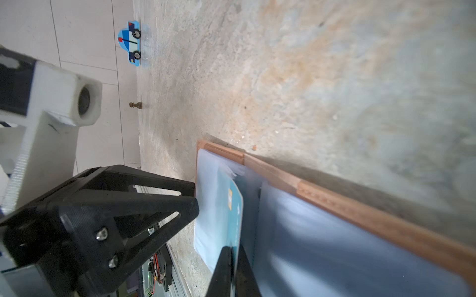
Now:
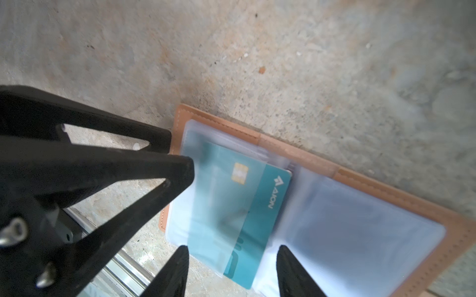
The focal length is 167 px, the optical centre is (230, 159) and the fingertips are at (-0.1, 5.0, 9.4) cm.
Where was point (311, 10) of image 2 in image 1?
[279, 95]
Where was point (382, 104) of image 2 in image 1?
[372, 180]
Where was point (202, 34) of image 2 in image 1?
[219, 125]
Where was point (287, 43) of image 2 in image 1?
[267, 124]
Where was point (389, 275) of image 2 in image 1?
out of view
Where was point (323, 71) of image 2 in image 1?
[300, 146]
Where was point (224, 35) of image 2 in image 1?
[230, 124]
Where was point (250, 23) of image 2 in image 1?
[242, 113]
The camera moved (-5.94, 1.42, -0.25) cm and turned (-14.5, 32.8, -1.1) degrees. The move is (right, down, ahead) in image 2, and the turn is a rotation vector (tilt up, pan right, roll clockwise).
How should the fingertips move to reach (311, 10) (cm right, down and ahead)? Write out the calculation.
Same point in image 1: (279, 95)
Lens distortion: small
Without the rotation = (279, 95) rotated by (14.5, -32.8, 1.1) degrees = (182, 40)
Shift in x = 182 - 311 = -129 px
Pixels from centre = 182 - 230 = -48 px
Depth = (focal length * move right - pixels from centre * move ahead) / shift = (167 * (-5.94) - (-48) * (-0.25)) / (-129) = (-991.98 - 12) / (-129) = -1003.98 / (-129) = 7.8 cm
Right of the camera: about 3.8 cm
Down from the camera: about -6.5 cm
From the fingertips = (right, down, depth) - fingertips = (3.8, -6.5, 7.8) - (-0.1, 5.0, 9.4) = (3.9, -11.5, -1.6) cm
Between the fingers? no
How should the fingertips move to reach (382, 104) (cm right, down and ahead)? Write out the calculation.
Same point in image 1: (372, 180)
Lens distortion: small
Without the rotation = (372, 180) rotated by (14.5, -32.8, 1.1) degrees = (252, 138)
Shift in x = 252 - 382 = -130 px
Pixels from centre = 252 - 230 = 22 px
Depth = (focal length * move right - pixels from centre * move ahead) / shift = (167 * (-5.94) - 22 * (-0.25)) / (-130) = (-991.98 - (-5.5)) / (-130) = -986.48 / (-130) = 7.6 cm
Right of the camera = (x - centre x) * depth / focal length = (382 - 230) * 7.6 / 167 = 6.9 cm
Down from the camera = (y - centre y) * depth / focal length = (104 - 159) * 7.6 / 167 = -2.5 cm
From the fingertips = (right, down, depth) - fingertips = (6.9, -2.5, 7.6) - (-0.1, 5.0, 9.4) = (7.0, -7.5, -1.8) cm
Between the fingers? no
